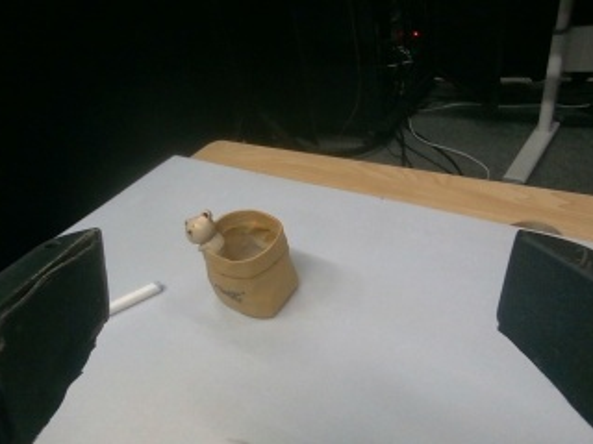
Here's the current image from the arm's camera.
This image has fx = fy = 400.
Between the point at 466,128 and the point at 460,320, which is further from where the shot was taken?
The point at 466,128 is further away.
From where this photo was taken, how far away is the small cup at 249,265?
Somewhere near 0.330m.
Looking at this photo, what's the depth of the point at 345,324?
Approximately 0.353m.
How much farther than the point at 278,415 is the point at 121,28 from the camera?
Looks like 0.792m.
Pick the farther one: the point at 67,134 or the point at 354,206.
The point at 67,134 is farther.
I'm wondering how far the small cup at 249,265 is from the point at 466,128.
About 1.699m apart.
